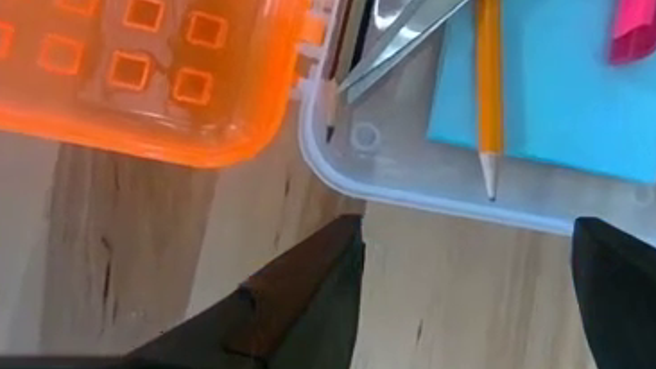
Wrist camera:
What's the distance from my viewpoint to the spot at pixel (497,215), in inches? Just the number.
6.8
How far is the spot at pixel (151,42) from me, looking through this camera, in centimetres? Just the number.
17.7
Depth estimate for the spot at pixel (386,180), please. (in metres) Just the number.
0.177
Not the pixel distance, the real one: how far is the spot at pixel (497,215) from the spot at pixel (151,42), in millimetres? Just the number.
115
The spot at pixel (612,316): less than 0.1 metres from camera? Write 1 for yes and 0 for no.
1
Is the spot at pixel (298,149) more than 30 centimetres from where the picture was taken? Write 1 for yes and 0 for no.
0
